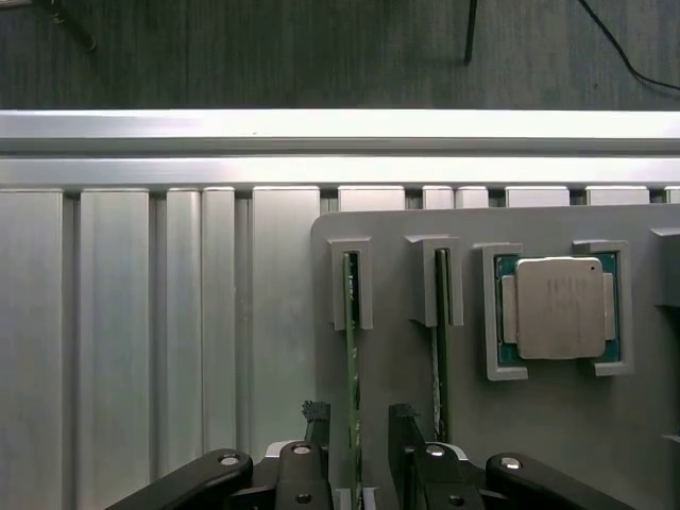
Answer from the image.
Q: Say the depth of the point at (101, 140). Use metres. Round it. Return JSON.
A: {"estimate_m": 0.19}
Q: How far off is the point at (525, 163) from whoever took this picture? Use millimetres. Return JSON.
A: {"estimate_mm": 200}
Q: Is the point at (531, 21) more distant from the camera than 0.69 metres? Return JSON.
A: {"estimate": true}
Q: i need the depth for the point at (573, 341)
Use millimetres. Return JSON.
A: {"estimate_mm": 175}
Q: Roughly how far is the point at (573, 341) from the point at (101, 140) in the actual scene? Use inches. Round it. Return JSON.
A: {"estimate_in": 9}
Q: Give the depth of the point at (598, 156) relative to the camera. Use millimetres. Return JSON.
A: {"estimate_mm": 205}
